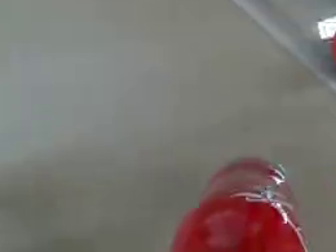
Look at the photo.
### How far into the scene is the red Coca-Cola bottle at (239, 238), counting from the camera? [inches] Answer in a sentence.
The z-distance from the camera to the red Coca-Cola bottle at (239, 238) is 6.3 in.

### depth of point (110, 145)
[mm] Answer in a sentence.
Measured from the camera, point (110, 145) is 649 mm away.

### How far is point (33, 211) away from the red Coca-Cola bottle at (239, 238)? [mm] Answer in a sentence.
The distance of point (33, 211) from the red Coca-Cola bottle at (239, 238) is about 584 mm.

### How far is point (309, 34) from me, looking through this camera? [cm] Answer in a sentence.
Point (309, 34) is at a depth of 53.6 cm.

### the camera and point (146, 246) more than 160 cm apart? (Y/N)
N

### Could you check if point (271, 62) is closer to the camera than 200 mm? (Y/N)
N

